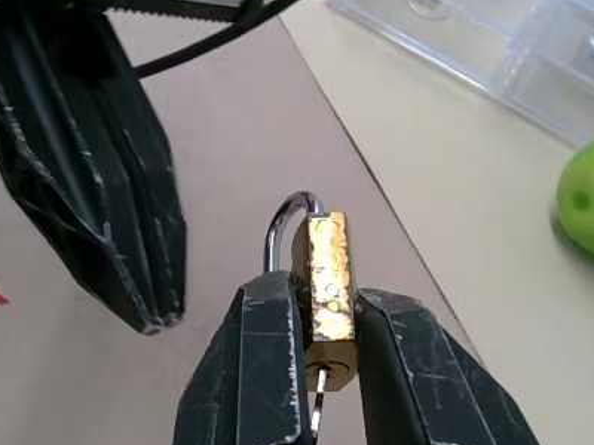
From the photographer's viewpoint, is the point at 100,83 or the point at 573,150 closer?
the point at 100,83

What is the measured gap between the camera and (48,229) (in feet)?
0.374

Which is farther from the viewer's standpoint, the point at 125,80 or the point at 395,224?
the point at 395,224

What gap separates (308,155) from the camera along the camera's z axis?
346 millimetres

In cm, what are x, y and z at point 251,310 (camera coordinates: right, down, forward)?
(-0.6, 1.3, 8.3)

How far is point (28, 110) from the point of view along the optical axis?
113 millimetres

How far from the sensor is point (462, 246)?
328 mm

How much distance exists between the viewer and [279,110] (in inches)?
14.35

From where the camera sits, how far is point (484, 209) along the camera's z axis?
1.156 feet

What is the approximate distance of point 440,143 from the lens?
0.382m

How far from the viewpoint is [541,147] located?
40.4 cm

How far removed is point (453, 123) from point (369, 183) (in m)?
0.093

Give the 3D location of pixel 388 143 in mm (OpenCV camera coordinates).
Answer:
(57, -49, 370)

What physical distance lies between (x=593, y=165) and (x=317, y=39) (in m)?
0.203

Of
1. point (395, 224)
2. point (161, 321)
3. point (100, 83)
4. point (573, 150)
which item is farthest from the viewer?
point (573, 150)

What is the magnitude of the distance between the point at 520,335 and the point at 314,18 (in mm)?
270

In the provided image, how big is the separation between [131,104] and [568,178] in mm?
282

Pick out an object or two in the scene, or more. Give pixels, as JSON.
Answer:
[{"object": "thin silvery key", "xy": [321, 392]}]
